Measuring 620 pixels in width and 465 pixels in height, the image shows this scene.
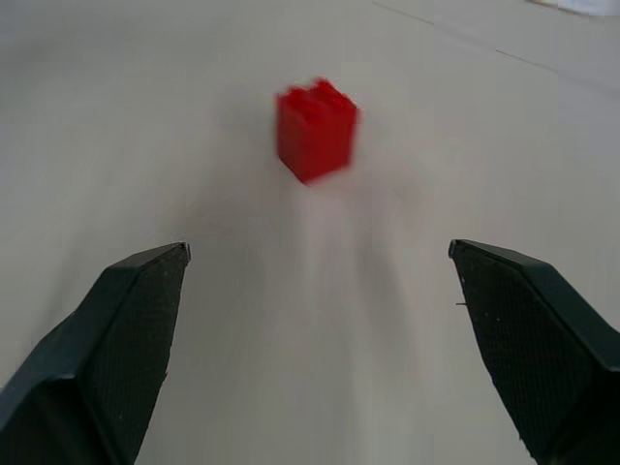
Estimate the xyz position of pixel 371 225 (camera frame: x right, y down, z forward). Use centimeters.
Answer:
(3.3, -0.3, 19.2)

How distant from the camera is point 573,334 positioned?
61 millimetres

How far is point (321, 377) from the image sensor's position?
0.143m

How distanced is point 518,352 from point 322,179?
154 millimetres

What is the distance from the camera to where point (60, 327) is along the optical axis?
0.202 ft

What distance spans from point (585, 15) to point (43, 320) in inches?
18.91

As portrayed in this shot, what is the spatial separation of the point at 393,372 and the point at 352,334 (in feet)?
0.070

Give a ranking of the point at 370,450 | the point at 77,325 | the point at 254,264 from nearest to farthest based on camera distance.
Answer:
the point at 77,325, the point at 370,450, the point at 254,264

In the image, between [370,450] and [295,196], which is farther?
[295,196]

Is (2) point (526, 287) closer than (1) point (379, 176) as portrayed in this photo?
Yes

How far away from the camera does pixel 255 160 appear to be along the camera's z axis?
0.224 meters

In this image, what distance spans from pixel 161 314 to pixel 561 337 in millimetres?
76

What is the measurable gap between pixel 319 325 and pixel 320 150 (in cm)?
8.6

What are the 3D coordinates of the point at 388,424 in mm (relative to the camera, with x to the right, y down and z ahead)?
(29, 67, 131)

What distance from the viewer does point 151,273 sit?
7.7 centimetres

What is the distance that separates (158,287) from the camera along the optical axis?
0.265 ft

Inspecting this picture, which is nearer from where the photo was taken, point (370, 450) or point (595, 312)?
point (595, 312)

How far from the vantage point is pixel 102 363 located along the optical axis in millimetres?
59

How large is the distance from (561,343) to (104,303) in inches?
3.02

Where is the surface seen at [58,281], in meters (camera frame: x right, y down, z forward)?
(-0.109, 0.022, 0.168)

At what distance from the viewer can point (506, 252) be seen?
0.277 feet

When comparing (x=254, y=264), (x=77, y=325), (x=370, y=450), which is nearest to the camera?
(x=77, y=325)

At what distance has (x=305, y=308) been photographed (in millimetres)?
162
